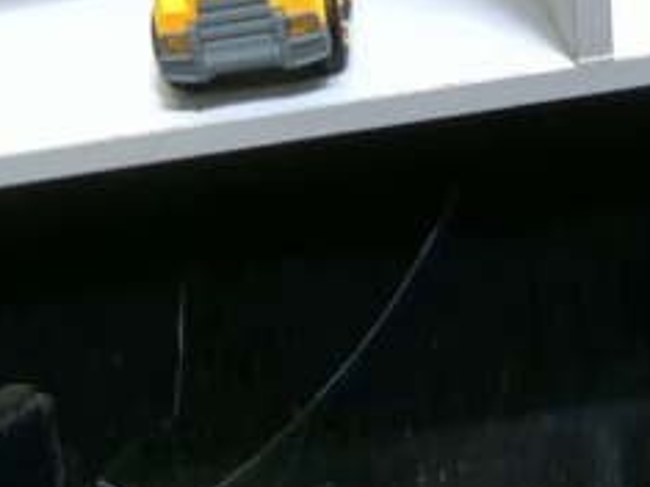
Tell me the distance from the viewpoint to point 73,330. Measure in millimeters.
It's roughly 381 millimeters from the lens.

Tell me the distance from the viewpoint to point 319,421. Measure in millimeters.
It's roughly 313 millimeters from the lens.

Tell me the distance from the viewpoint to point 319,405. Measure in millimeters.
It's roughly 319 millimeters from the lens.

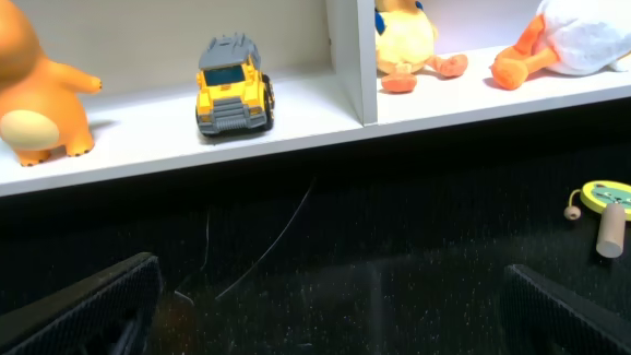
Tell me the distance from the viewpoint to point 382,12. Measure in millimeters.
It's roughly 363 millimeters from the lens.

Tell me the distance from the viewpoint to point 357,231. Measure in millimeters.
It's roughly 329 millimeters from the lens.

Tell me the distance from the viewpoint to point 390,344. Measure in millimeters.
It's roughly 236 millimeters from the lens.

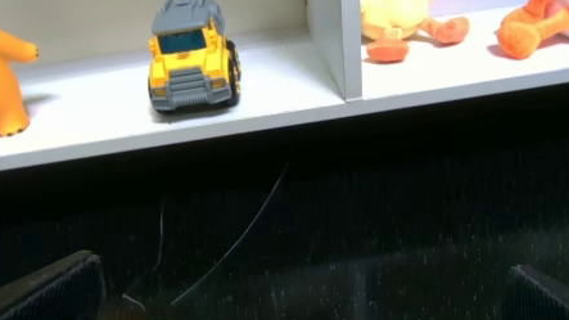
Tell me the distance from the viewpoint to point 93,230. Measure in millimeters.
It's roughly 356 millimeters from the lens.

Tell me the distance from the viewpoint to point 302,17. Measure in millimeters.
It's roughly 450 millimeters from the lens.

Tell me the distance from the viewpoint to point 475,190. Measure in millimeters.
It's roughly 343 millimeters from the lens.

